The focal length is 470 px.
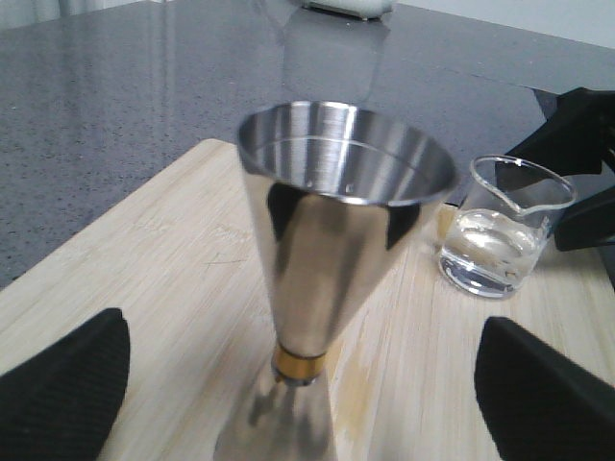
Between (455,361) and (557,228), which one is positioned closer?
(455,361)

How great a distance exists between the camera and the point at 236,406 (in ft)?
0.573

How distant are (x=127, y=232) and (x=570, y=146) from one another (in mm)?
267

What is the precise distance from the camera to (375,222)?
8.5cm

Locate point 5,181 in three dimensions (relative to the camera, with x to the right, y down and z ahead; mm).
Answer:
(-182, -17, 287)

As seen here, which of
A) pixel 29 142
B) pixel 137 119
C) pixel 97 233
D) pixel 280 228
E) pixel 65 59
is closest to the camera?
pixel 280 228

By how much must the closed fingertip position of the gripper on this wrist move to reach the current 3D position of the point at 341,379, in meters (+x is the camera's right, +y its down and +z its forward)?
(0.014, 0.036, 0.077)

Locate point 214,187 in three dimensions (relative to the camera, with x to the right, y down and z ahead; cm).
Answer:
(-5.8, -1.4, 29.3)

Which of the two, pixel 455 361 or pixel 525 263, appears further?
pixel 525 263

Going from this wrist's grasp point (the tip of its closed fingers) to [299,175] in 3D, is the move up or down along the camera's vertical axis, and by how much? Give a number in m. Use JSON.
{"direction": "up", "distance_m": 0.042}

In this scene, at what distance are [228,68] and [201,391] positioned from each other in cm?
43.4

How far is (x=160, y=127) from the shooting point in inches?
15.24

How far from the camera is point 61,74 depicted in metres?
0.441

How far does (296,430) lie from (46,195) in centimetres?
22.1

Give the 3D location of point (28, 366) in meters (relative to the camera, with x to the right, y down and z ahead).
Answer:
(-0.049, 0.027, 0.083)

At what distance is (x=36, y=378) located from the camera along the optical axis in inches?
3.12

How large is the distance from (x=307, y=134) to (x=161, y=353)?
116 millimetres

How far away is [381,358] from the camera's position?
0.205 metres

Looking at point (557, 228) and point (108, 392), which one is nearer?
point (108, 392)

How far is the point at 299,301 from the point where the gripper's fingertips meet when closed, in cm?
1.8

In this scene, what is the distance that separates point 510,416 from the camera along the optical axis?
0.101 meters

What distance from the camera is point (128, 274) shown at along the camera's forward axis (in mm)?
219

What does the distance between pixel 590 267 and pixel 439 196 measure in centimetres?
24.5

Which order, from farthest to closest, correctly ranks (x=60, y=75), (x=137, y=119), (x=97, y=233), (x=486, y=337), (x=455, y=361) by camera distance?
(x=60, y=75), (x=137, y=119), (x=97, y=233), (x=455, y=361), (x=486, y=337)

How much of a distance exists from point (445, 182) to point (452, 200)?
0.921 ft

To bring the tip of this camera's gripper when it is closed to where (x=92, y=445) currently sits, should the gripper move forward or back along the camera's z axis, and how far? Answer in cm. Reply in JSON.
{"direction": "back", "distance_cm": 1.9}

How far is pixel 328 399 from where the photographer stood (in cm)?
17.1
